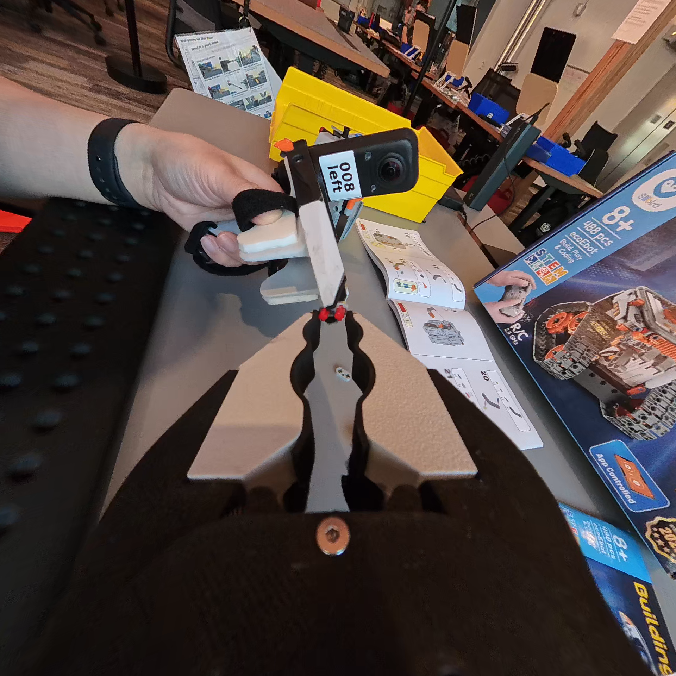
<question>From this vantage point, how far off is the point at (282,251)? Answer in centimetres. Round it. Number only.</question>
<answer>17</answer>
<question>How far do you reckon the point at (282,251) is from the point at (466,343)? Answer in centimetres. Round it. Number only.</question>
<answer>26</answer>
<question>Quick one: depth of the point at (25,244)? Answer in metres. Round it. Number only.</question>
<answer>0.20</answer>
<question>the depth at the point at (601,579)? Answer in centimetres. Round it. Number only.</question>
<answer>22</answer>
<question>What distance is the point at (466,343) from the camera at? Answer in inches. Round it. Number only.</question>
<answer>13</answer>
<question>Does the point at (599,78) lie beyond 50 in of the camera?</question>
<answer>Yes.</answer>
